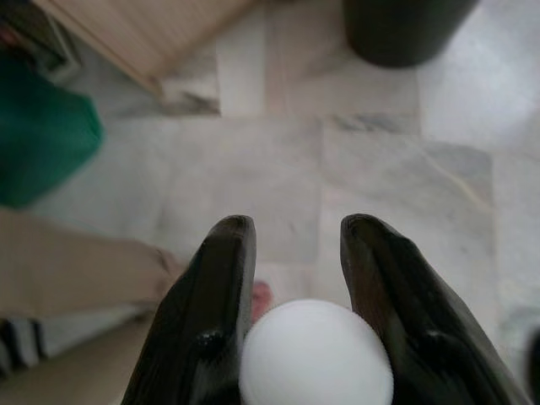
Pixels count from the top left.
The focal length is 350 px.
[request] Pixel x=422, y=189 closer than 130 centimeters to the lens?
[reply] Yes
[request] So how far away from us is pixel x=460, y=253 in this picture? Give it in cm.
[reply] 64.1 centimeters
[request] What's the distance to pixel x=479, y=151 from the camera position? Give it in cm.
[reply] 66.9 centimeters
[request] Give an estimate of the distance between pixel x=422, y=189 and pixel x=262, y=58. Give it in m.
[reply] 0.472 meters
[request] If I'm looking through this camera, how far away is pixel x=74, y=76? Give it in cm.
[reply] 89.7 centimeters
